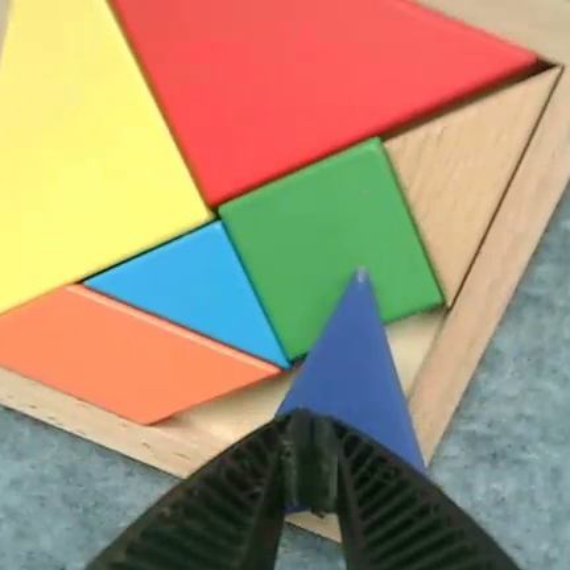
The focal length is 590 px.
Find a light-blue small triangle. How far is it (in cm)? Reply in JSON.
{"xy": [194, 283], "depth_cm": 12.1}
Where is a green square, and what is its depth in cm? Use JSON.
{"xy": [326, 243], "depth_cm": 11.7}
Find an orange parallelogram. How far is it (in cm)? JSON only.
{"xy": [115, 348], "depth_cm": 12.7}
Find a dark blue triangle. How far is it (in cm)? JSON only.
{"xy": [351, 371], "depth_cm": 11.4}
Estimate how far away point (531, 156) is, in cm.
11.1
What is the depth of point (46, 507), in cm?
15.0
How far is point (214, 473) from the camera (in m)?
0.101
